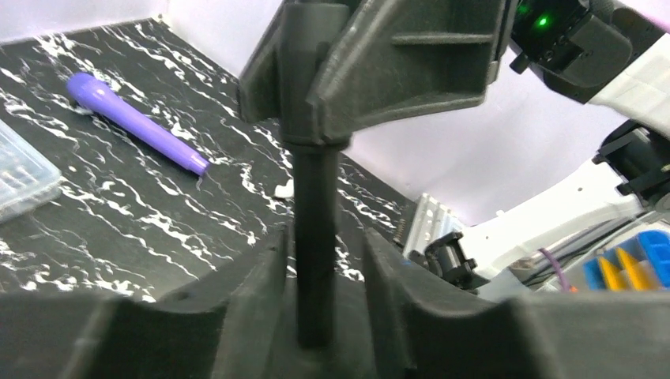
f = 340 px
the purple microphone at (133, 121) distance from lens (centimetres) = 51.0
the pole at (316, 237) distance from lens (centimetres) = 12.4
the surface at (110, 256) distance from lens (centimetres) = 40.3
